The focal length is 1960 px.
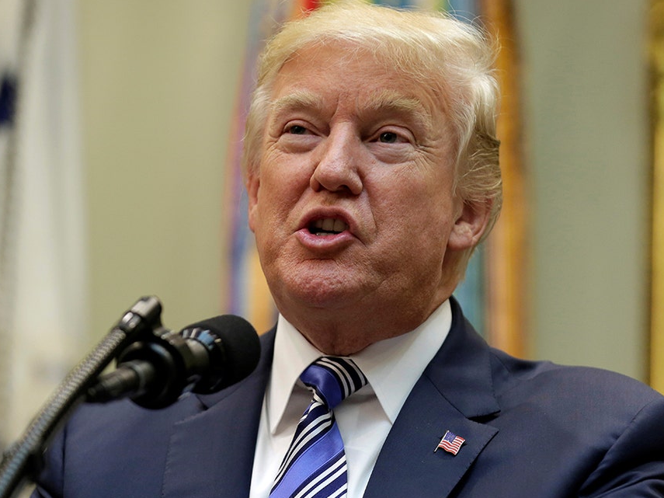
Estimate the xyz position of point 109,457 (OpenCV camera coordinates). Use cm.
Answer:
(-45, 42, 398)

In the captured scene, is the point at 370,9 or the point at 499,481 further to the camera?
the point at 370,9

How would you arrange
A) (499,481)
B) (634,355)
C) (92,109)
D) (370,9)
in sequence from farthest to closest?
(92,109) → (634,355) → (370,9) → (499,481)

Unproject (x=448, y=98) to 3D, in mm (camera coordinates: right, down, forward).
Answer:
(241, -312, 4058)

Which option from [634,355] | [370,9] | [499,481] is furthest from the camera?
[634,355]

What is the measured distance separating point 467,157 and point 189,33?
5164mm

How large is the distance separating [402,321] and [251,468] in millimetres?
419

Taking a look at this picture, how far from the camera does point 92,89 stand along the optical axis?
9.32 meters

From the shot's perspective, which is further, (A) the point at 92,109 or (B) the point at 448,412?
(A) the point at 92,109

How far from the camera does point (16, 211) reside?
7.73 m

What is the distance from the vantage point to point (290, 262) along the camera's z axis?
373cm

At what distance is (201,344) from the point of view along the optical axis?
278 centimetres

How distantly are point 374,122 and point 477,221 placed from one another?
47 centimetres

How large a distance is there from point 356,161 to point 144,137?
5.53 m

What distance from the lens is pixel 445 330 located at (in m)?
4.10

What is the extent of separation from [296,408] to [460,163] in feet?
2.05

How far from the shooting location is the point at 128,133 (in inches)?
364

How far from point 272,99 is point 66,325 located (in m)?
3.68

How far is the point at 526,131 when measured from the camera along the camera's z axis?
24.3ft

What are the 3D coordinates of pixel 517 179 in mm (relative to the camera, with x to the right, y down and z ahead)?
(685, -255, 7234)

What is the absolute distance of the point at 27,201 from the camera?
7.77m

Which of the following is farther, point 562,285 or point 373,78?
point 562,285

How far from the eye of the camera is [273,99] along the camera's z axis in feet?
13.6
